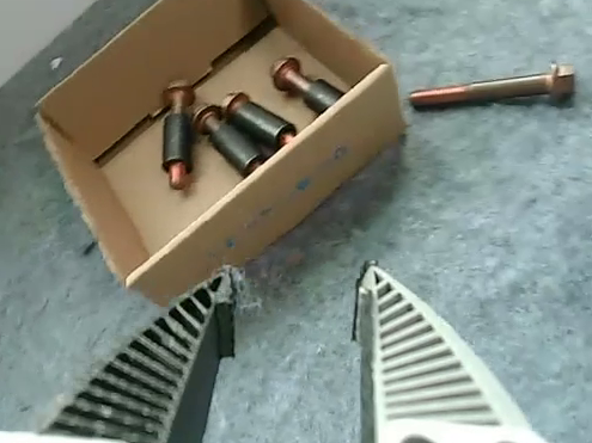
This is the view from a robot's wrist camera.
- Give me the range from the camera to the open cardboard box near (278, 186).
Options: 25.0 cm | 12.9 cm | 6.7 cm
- 25.0 cm
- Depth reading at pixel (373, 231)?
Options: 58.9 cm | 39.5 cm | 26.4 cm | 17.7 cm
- 26.4 cm
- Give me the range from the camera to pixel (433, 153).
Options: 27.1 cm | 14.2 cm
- 27.1 cm
